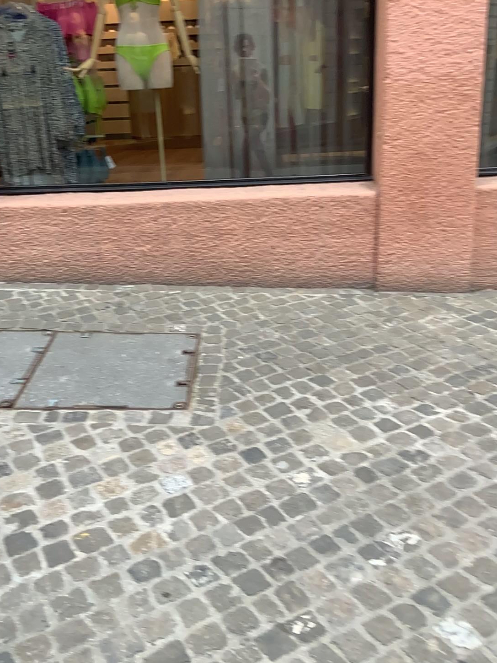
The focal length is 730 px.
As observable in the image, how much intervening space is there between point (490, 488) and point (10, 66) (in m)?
3.55

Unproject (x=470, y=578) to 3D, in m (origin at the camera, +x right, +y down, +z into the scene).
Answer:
(0.61, 0.67, 2.04)

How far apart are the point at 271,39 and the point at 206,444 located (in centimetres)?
258

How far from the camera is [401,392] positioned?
118 inches

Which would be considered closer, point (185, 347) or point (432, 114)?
point (185, 347)

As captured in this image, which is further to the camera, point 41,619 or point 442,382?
point 442,382

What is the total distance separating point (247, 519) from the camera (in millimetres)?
2274

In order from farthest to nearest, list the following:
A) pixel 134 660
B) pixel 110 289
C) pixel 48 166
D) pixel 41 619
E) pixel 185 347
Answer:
pixel 48 166
pixel 110 289
pixel 185 347
pixel 41 619
pixel 134 660

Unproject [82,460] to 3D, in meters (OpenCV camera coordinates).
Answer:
(-0.58, 0.45, 2.55)

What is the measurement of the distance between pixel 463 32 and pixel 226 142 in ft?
4.69

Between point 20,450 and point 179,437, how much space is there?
0.56m

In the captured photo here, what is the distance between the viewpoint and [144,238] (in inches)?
160

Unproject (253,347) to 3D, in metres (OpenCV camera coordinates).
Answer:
(0.03, 0.08, 3.37)

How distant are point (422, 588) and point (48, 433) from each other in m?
1.43

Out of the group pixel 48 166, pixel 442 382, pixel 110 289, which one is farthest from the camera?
pixel 48 166

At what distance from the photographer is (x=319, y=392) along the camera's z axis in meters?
3.00

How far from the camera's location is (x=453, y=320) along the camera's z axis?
145 inches

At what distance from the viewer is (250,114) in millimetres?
4277

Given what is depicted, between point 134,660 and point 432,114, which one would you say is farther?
point 432,114

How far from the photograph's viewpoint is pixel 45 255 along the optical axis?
4090 millimetres

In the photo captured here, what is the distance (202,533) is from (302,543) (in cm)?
30

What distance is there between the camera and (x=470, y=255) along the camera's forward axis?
4.08 m

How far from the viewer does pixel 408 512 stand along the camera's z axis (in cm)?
230
